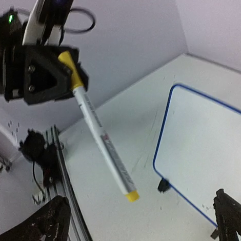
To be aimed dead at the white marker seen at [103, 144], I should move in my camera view up.
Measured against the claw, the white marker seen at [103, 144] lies left.
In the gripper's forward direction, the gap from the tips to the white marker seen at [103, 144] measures 4.4 centimetres.
